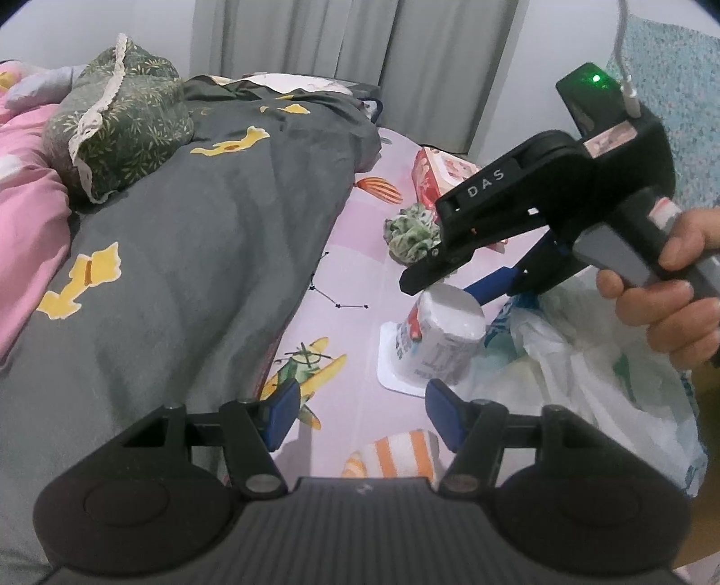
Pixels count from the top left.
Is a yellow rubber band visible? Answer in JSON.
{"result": false}

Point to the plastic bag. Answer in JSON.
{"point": [585, 360]}

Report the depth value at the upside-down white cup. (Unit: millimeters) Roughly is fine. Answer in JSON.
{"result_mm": 199}

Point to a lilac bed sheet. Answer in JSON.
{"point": [351, 288]}

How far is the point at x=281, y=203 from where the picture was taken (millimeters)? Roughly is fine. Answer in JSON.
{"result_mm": 266}

